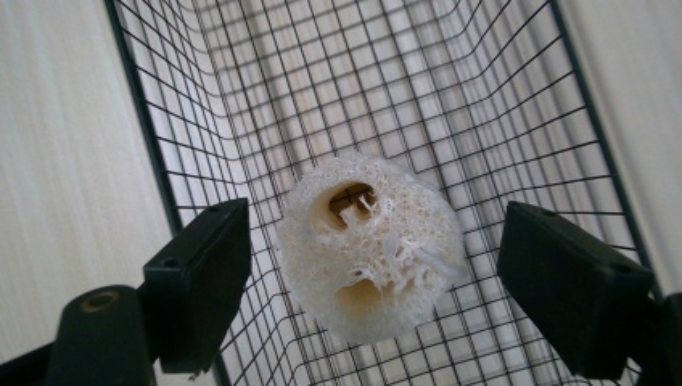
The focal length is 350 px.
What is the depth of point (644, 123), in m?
0.18
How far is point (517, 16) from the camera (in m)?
0.19
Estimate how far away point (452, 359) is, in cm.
18.8
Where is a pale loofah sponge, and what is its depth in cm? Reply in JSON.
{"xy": [370, 235], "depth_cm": 11.2}
